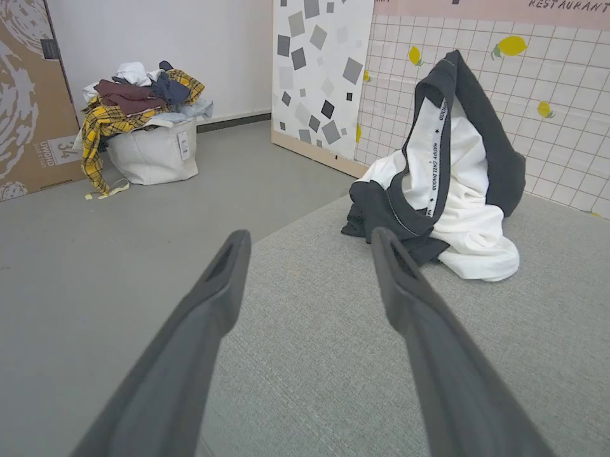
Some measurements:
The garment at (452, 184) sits 345 millimetres from the camera.
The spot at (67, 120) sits 1106 millimetres from the camera.
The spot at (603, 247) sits 367 millimetres from the camera.
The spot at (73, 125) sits 1127 millimetres from the camera.
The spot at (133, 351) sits 631 millimetres from the camera.
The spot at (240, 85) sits 1820 millimetres from the camera.
